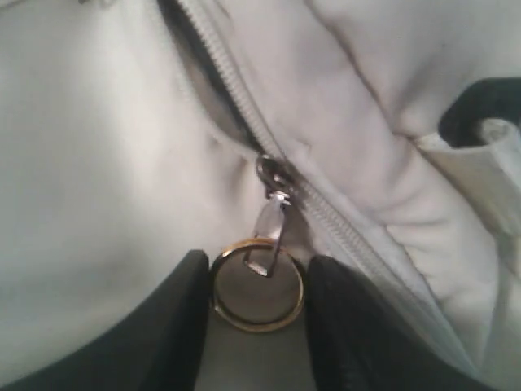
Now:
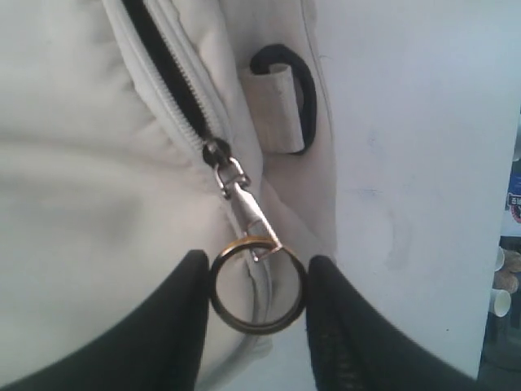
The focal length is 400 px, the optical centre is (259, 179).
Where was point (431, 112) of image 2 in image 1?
out of view
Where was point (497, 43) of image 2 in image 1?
out of view
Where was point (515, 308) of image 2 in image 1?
out of view
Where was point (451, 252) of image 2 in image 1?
out of view
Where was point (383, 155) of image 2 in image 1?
out of view
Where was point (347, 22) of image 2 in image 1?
out of view
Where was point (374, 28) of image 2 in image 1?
out of view
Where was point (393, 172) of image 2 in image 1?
out of view
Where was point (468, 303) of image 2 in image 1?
out of view
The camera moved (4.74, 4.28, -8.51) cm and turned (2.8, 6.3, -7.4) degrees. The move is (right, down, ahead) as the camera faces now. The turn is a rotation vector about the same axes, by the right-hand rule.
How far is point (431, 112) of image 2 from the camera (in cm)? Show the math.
In image 1: out of view, so can't triangulate
Depth ≈ 40.8 cm
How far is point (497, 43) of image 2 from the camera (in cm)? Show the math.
In image 1: out of view, so can't triangulate
Depth ≈ 45.0 cm
